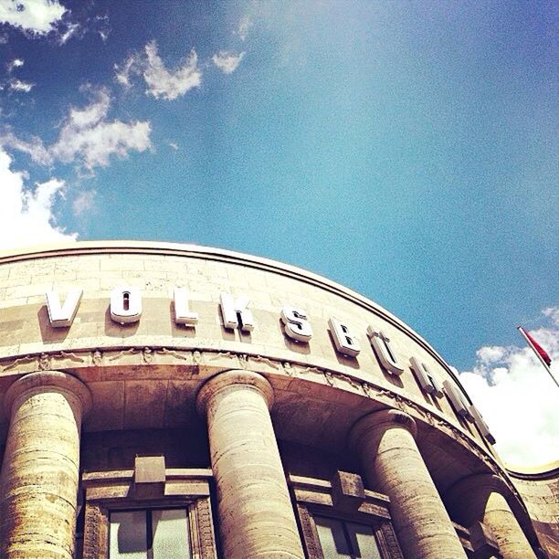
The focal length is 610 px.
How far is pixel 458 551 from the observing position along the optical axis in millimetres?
15578

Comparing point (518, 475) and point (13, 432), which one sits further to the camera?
point (518, 475)

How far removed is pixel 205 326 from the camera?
18.0 m

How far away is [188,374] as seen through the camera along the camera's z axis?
16.7m

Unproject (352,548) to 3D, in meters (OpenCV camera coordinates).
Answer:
(1.96, 7.27, 16.44)

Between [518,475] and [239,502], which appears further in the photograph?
[518,475]

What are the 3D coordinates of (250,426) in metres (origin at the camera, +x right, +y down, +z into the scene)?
(-0.73, 3.74, 15.52)

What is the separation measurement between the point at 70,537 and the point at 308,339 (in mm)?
8980

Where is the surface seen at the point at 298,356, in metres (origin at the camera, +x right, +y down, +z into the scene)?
(0.57, 2.34, 18.45)

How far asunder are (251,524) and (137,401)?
17.7 feet

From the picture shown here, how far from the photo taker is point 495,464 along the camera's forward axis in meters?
22.9

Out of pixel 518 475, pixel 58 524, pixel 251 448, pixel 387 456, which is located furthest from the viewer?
pixel 518 475

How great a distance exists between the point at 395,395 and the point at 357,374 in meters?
1.51

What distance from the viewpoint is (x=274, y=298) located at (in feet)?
67.6

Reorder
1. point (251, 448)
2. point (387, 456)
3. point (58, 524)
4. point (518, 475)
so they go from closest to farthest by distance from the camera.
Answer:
point (58, 524) < point (251, 448) < point (387, 456) < point (518, 475)

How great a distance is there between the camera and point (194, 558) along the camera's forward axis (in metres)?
14.3

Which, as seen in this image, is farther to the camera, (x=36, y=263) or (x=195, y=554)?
(x=36, y=263)

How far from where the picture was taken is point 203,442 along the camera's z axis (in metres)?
18.0

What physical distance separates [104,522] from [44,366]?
13.7 feet

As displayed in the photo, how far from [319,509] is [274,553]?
396 centimetres

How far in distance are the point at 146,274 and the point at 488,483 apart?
46.7 feet

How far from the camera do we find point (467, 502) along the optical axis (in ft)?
71.8

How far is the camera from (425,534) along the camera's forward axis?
15.7 m
